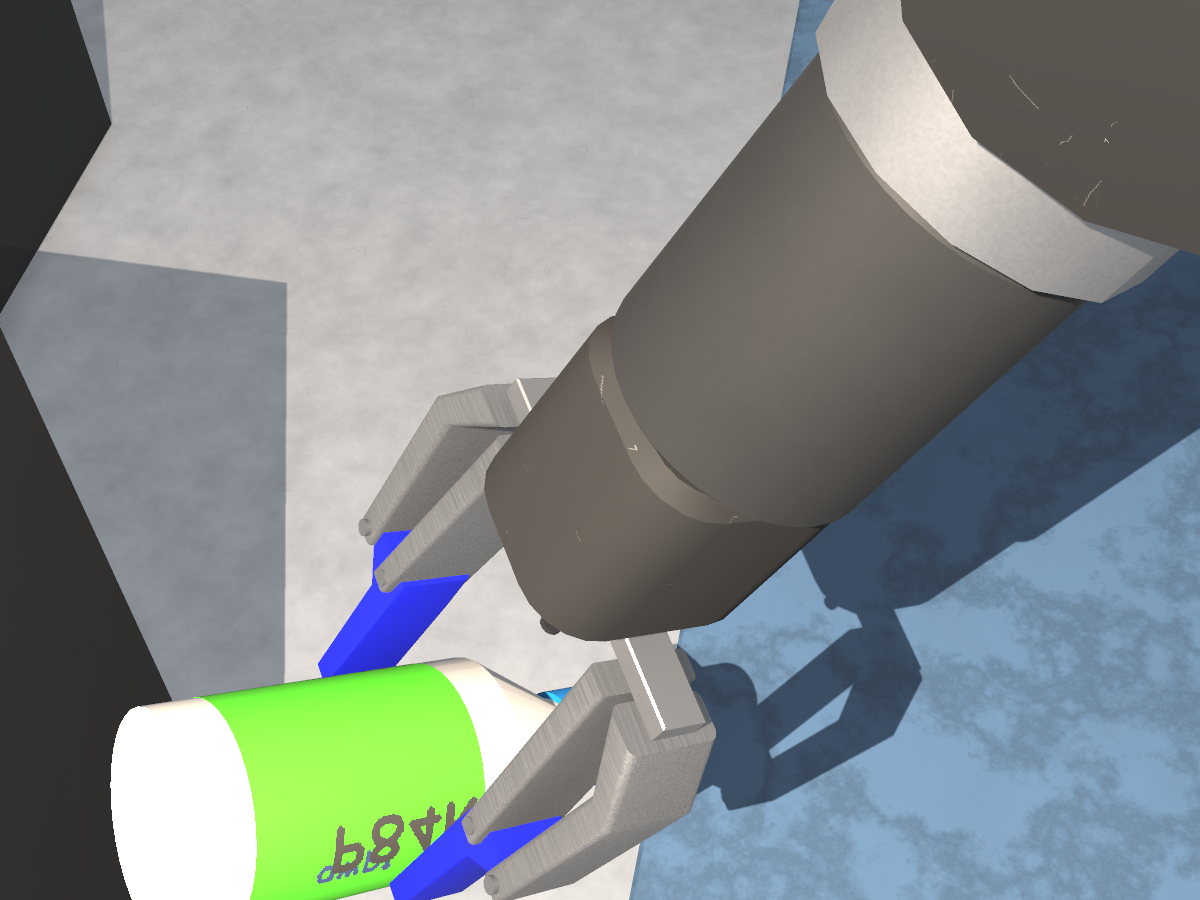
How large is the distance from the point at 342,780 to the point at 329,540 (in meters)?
1.563

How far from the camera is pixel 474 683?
0.434 m

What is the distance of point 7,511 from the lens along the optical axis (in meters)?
0.938

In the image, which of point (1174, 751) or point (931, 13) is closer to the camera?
point (931, 13)

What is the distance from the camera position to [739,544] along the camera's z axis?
0.307 meters

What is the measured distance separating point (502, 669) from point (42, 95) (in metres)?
1.078

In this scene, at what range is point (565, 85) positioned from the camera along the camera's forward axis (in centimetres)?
247.2

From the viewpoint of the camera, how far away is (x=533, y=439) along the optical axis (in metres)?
0.318

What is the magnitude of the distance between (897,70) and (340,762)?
24.1cm

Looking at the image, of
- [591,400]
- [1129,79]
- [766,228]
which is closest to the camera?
[1129,79]

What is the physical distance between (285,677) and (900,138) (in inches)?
65.56

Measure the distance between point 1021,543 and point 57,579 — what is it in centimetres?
60.4

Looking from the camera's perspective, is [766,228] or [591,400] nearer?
[766,228]

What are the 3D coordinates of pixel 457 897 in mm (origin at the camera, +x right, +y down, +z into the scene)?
(-149, 467, 1648)

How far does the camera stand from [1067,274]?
23.6cm

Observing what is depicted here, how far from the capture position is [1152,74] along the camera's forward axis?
0.653ft

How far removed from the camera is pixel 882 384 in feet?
0.855

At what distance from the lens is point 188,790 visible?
0.374 meters

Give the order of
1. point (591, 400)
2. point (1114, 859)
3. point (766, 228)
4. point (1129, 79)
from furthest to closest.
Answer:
point (1114, 859)
point (591, 400)
point (766, 228)
point (1129, 79)

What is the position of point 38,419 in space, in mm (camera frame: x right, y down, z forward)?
(-341, -19, 960)

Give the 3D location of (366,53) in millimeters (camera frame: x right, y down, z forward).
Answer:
(-374, -636, 2531)

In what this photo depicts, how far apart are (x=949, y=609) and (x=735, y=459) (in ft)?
1.660

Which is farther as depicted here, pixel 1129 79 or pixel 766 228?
pixel 766 228
